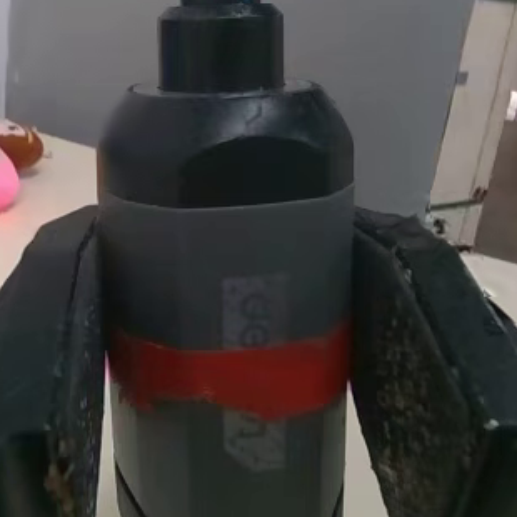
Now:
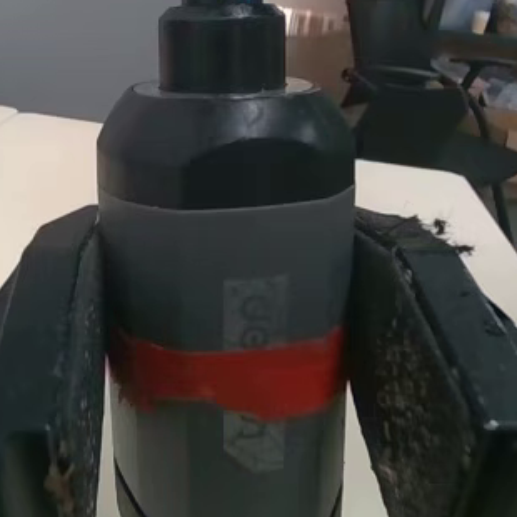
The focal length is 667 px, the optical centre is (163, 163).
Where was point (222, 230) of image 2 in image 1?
moved
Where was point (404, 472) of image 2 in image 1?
on the gripper
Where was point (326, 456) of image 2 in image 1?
on the gripper
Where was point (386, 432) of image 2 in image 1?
on the gripper
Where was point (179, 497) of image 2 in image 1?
on the gripper
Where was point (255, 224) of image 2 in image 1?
moved
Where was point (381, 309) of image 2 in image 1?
on the gripper
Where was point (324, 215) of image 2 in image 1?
on the gripper
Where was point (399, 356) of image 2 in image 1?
on the gripper
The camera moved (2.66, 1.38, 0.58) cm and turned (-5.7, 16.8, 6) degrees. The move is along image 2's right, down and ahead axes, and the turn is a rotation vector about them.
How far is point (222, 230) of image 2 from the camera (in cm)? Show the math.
In image 1: it moved, so can't triangulate
Depth ~ 7.2 cm
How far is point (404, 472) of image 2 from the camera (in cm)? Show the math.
In image 1: it moves with the camera, so can't triangulate
Depth ~ 6.8 cm
